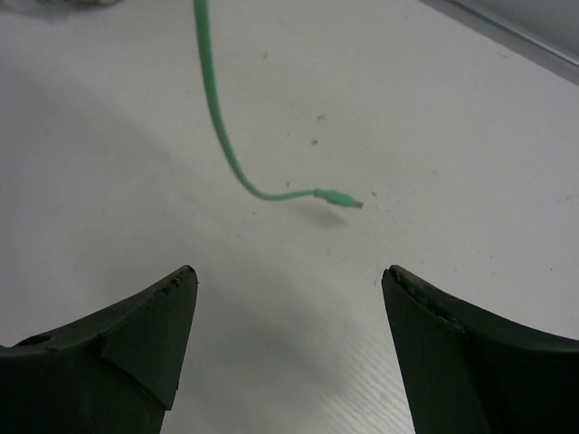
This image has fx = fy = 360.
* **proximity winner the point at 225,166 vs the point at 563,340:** The point at 563,340.
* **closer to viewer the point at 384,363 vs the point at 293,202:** The point at 384,363.
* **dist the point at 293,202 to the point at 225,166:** 6.7 centimetres.
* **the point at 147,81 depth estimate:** 33.7 centimetres.
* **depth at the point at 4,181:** 30.3 centimetres.
